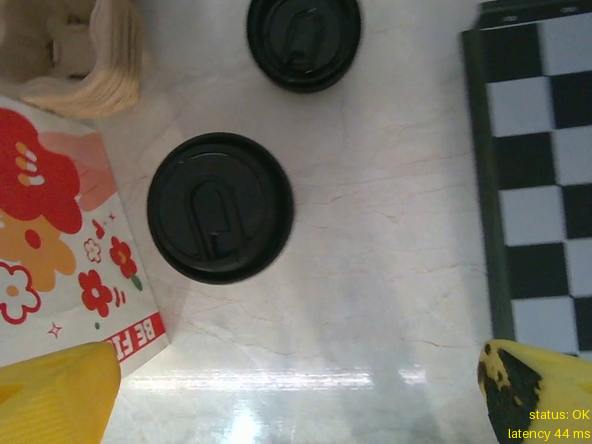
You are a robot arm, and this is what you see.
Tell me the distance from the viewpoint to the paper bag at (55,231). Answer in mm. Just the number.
237

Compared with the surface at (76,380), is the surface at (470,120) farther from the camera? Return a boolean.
true

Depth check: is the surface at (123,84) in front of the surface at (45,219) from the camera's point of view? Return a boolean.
false

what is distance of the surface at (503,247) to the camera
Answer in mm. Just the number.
262

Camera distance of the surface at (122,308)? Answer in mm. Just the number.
275

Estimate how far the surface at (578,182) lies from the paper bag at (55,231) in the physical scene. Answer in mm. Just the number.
361

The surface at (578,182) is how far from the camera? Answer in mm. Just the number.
255

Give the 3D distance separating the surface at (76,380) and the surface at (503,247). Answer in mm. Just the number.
273

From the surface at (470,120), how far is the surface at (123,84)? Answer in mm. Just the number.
278

